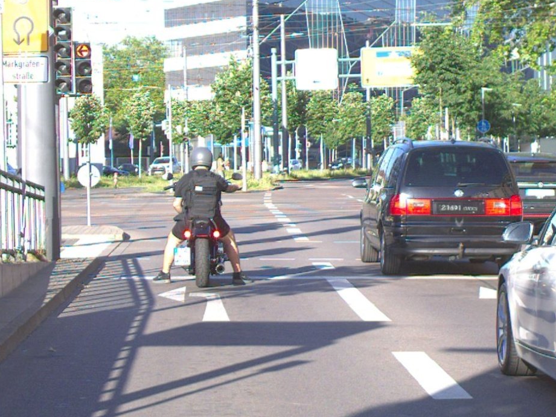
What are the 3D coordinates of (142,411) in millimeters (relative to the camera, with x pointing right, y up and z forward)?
(-825, -1224, 12551)

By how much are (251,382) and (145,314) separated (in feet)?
19.7

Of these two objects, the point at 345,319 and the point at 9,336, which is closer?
the point at 9,336

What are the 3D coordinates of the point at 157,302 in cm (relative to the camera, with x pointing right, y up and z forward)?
(-126, -97, 2163)

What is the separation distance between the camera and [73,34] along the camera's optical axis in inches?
1052

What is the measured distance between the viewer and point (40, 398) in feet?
42.9

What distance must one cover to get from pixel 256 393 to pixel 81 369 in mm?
1932

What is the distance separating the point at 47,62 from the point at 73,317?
492cm

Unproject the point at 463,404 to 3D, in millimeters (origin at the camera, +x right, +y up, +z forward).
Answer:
(1162, -1211, 12957)

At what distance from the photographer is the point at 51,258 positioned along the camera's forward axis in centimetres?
2546

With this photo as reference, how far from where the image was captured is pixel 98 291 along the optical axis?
23.4 metres

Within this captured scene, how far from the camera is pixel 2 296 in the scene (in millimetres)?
18504

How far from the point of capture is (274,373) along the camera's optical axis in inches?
581

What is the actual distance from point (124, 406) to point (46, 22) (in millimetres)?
11576

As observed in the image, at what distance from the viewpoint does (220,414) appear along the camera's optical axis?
12.3 m

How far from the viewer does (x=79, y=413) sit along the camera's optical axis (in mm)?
12439

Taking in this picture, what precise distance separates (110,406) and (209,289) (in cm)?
1073

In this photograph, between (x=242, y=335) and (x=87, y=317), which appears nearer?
(x=242, y=335)

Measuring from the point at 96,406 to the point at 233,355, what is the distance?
3107mm

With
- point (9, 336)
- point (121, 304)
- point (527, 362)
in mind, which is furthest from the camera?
point (121, 304)

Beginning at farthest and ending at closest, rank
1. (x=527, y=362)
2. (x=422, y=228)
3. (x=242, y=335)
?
(x=422, y=228)
(x=242, y=335)
(x=527, y=362)

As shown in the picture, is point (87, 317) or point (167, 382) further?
point (87, 317)

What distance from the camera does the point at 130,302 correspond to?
70.8 ft
